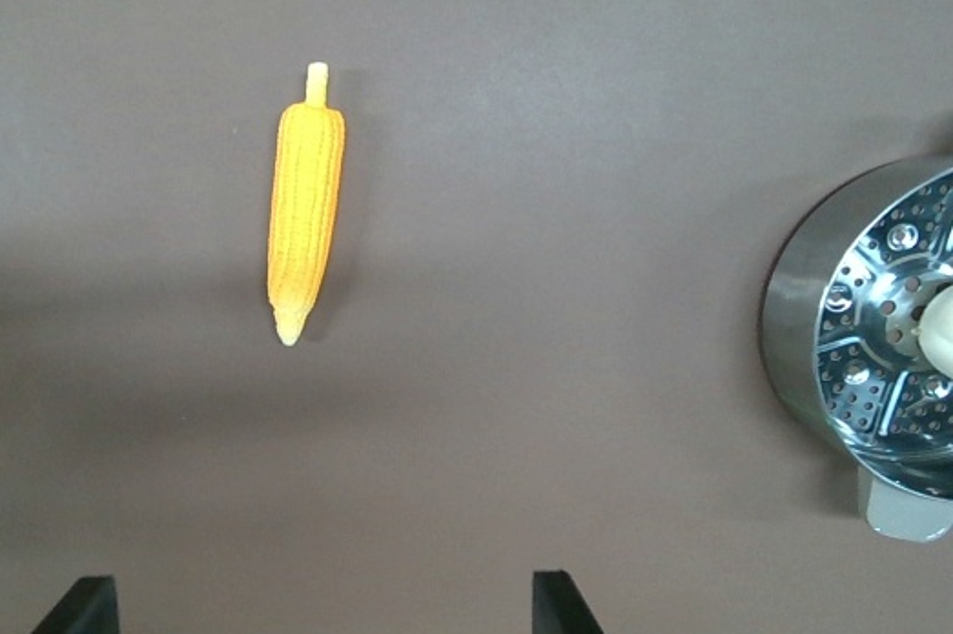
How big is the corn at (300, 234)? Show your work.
Real size ≈ 21.2 cm
Endpoints: (290, 345), (318, 62)
Size in the image = √((318 - 290)² + (345 - 62)²) = 284 px
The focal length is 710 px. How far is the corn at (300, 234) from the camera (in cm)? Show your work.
Distance = focal length × real size / size in the image = 710 × 21.2 / 284 = 53.0 cm
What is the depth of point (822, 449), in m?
0.57
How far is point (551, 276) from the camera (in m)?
0.55
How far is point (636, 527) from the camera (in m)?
0.59
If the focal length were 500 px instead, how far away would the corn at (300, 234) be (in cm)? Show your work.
Distance = focal length × real size / size in the image = 500 × 21.2 / 284 = 37.3 cm
